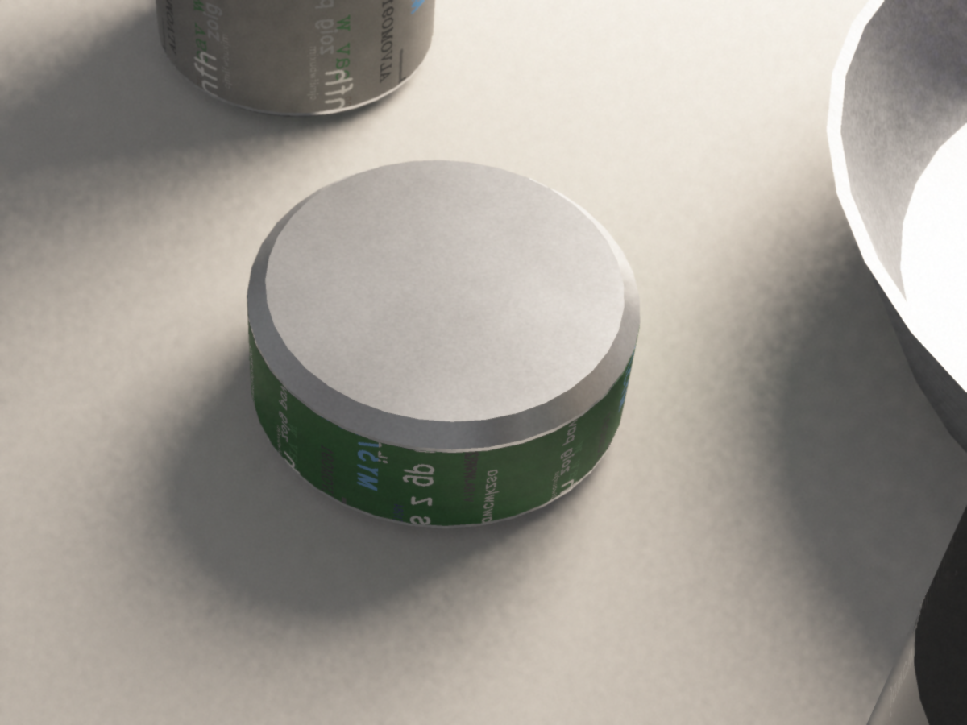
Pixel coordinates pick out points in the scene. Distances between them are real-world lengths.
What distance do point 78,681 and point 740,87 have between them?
9.60 inches

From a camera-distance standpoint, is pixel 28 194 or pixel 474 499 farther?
pixel 28 194

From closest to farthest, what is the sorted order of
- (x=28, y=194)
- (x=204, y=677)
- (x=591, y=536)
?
(x=204, y=677)
(x=591, y=536)
(x=28, y=194)

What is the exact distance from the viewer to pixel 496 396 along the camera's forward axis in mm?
367

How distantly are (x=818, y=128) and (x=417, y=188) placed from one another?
0.431 ft

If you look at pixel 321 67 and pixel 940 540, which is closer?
pixel 940 540

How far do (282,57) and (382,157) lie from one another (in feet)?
0.118

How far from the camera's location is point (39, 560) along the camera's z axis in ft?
1.231

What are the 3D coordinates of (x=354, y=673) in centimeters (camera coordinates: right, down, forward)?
(-2.6, 6.2, 36.3)

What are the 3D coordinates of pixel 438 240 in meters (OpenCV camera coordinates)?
(-0.010, -0.027, 0.395)

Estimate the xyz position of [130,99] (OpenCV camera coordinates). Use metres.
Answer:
(-0.092, -0.069, 0.471)

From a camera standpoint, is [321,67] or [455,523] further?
[321,67]

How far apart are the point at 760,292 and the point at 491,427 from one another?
106 millimetres

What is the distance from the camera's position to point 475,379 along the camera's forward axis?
370 millimetres

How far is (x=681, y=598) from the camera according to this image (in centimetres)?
38.0

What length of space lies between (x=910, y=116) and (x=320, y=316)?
17.3 centimetres

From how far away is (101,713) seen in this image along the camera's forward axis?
0.353 m

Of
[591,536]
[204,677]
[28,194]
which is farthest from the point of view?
[28,194]

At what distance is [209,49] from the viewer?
1.494ft

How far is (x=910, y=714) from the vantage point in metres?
0.238

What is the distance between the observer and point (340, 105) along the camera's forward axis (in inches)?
18.33

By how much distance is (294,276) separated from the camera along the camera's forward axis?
0.385 metres

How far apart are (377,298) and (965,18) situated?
19.0 cm
